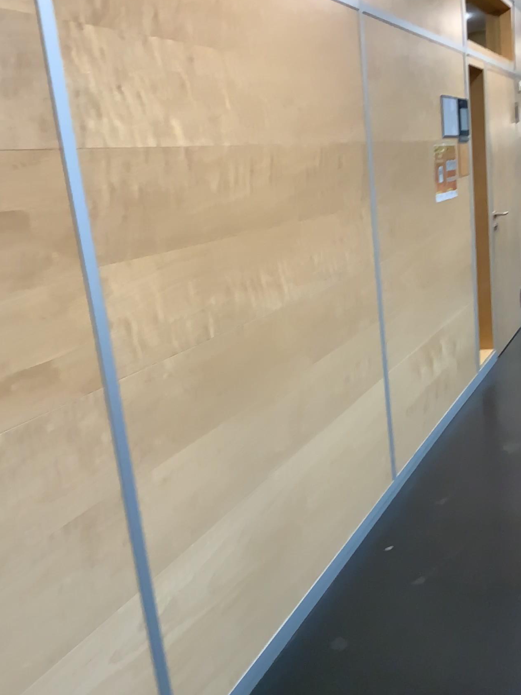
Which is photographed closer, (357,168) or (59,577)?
(59,577)

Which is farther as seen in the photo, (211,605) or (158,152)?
(211,605)

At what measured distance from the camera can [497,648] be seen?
79.0 inches

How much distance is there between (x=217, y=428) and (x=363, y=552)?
3.60 ft

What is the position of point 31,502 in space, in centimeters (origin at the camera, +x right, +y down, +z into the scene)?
(-44, 30, 128)

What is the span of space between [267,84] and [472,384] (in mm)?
2964

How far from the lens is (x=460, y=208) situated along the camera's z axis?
160 inches

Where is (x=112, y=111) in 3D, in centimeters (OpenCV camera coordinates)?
(-32, -51, 142)

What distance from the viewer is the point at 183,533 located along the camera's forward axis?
170 cm

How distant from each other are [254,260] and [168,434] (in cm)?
62

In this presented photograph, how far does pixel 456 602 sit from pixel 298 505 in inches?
24.5

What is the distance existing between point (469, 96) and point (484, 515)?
282cm

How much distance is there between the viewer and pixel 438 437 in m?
3.61

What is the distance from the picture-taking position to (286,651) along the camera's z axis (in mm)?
2104

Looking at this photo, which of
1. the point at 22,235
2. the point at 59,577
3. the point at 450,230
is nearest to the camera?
the point at 22,235

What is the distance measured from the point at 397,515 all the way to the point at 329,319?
0.99 meters

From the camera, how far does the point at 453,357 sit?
159 inches

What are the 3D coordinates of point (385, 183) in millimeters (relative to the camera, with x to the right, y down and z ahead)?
(551, -724, 2882)

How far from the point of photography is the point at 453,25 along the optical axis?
375 cm

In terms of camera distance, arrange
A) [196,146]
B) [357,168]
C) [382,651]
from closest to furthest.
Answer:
[196,146] → [382,651] → [357,168]

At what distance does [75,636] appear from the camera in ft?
4.53

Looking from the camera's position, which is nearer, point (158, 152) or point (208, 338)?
point (158, 152)

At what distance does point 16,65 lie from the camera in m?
1.21
